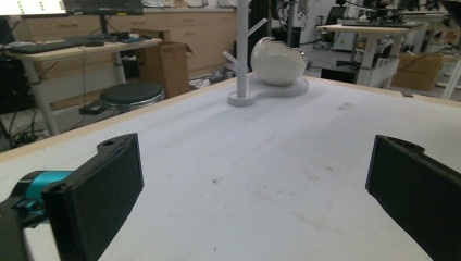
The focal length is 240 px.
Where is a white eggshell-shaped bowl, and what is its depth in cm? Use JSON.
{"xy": [278, 62], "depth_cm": 52.3}
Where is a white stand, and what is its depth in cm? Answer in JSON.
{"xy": [263, 90], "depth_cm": 53.7}
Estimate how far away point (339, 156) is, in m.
0.322
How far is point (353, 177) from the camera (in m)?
0.279
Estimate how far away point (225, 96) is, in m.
0.545
